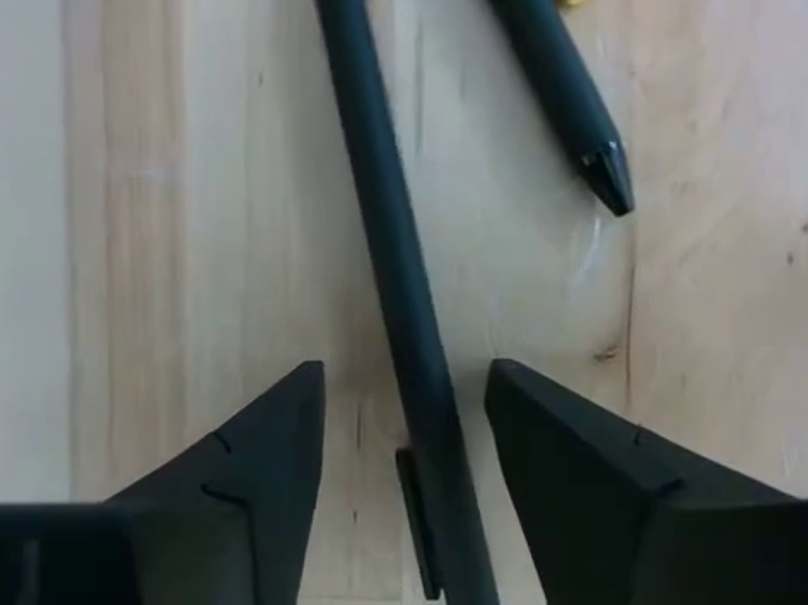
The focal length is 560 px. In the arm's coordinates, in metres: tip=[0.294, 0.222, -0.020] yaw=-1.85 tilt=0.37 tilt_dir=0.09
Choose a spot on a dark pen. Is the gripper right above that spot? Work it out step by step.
Dark pen: at (388, 281)
Going straight down, the gripper lands at: (423, 393)
Error right in the image ≈ -0.006 m
Error up in the image ≈ 0.022 m
Image right, in the arm's axes = (cos(yaw), sin(yaw)) = (cos(-1.85), sin(-1.85)) = (-0.276, -0.961)
Image up, in the arm's axes = (-sin(yaw), cos(yaw)) = (0.961, -0.276)
Move = error right × image right + error up × image up = -0.006 × (-0.276, -0.961) + 0.022 × (0.961, -0.276) = (0.023, 0.000) m
Goal = tip + move = (0.294, 0.222) + (0.023, 0.000) = (0.317, 0.222) m
Distance to move = √(0.023² + 0.000²) = 0.023 m
Lined up (within 0.02 m)? 0.023 ≥ 0.02, so no
